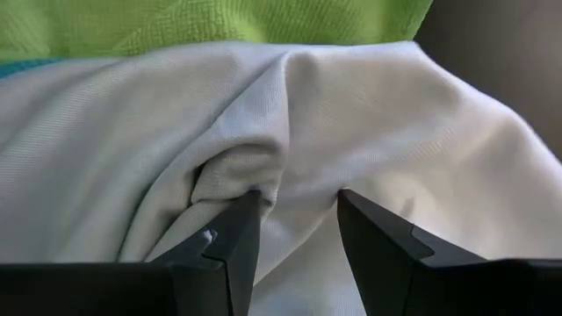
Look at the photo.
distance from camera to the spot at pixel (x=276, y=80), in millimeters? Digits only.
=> 100
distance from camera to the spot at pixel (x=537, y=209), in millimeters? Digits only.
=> 117
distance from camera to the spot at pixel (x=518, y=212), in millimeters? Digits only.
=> 119
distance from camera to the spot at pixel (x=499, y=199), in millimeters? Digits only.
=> 120
